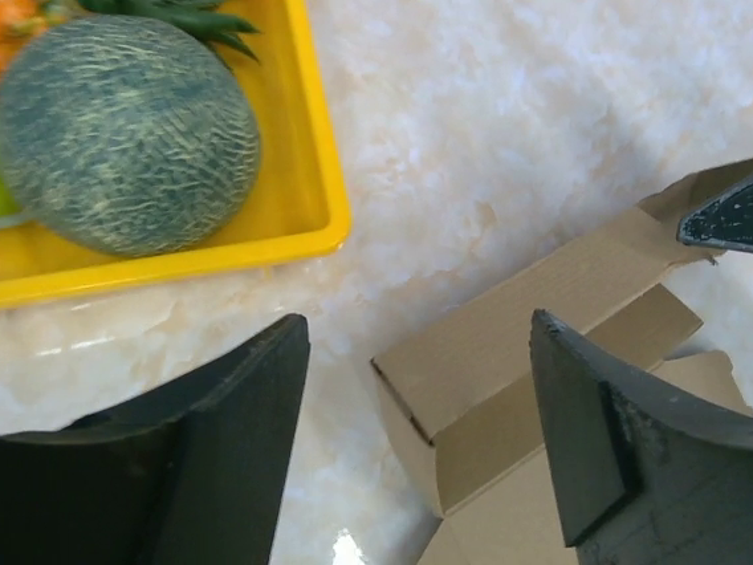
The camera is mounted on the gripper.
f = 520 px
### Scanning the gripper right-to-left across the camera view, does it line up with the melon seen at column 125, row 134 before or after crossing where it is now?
After

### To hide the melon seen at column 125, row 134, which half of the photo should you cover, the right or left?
Left

